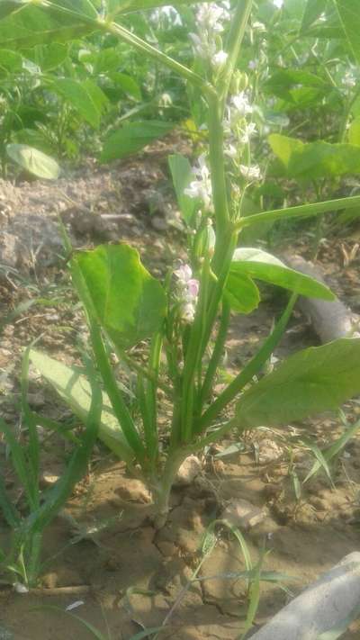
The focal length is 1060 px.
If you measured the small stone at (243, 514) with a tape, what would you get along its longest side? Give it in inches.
1.0 in
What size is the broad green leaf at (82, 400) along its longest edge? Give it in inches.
3.3 in
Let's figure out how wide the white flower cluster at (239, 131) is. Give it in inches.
0.6 in
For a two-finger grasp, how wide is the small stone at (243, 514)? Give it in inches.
0.7 in
